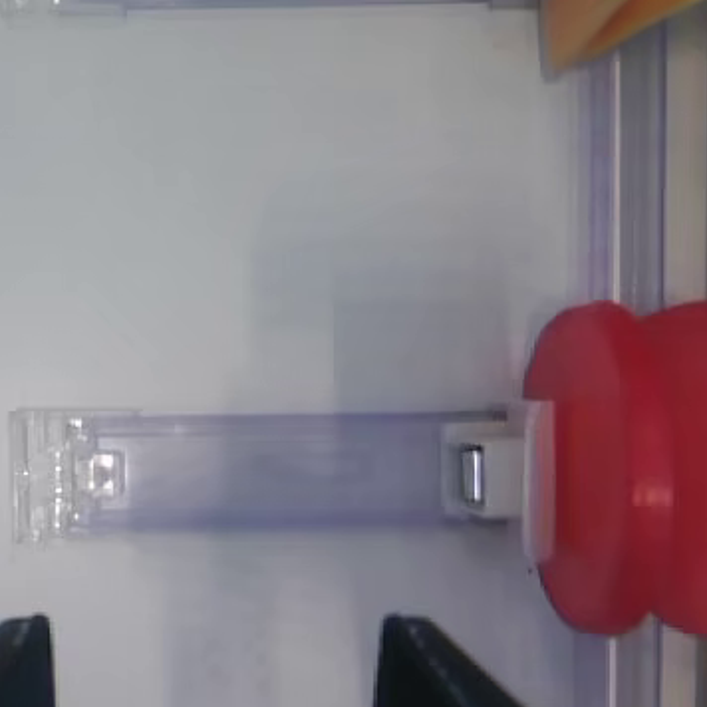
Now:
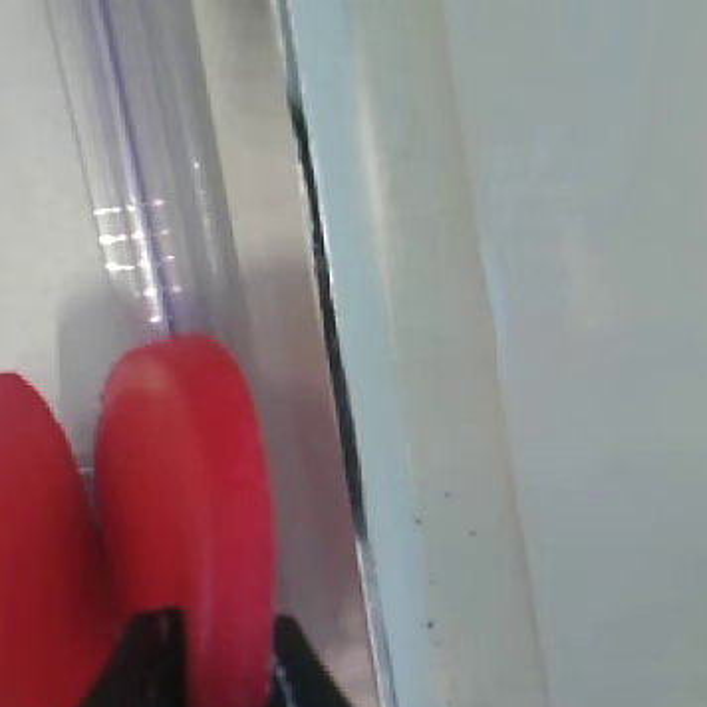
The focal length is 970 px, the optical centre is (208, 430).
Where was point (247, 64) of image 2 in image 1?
[673, 199]
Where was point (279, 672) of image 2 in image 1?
on the gripper
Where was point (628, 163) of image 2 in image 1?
out of view
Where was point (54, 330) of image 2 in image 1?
[529, 326]
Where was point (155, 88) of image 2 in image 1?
[620, 203]
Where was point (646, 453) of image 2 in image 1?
out of view
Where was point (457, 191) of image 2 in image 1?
out of view
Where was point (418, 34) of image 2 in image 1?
out of view
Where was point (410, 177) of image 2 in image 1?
out of view
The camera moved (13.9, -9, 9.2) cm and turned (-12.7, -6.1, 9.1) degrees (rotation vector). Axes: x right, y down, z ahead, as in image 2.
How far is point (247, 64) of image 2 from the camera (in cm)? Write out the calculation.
In image 1: (673, 199)
Lens distortion: small
With the camera's turn undone = (673, 199) rotated by (12.7, 6.1, -9.1) degrees = (791, -162)
Parallax in x = 791 - 247 = 544 px
Pixels from centre = 791 - 208 = 583 px
Depth = (focal length * move right - pixels from centre * move ahead) / parallax = (970 * 13.9 - 583 * 9.2) / 544 = (13483 - 5363.6) / 544 = 8119.4 / 544 = 14.9 cm
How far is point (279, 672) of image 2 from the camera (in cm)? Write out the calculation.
In image 1: it moves with the camera, so can't triangulate
Depth by eye ~ 9.9 cm
